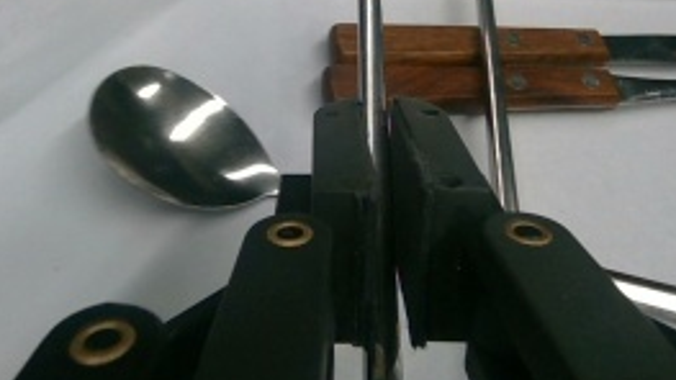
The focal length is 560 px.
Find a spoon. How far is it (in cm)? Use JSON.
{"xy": [178, 142], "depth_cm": 14.5}
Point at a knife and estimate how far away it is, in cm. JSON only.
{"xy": [417, 44], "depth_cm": 18.0}
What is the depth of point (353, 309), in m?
0.078
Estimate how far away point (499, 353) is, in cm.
6.8
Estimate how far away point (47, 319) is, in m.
0.130
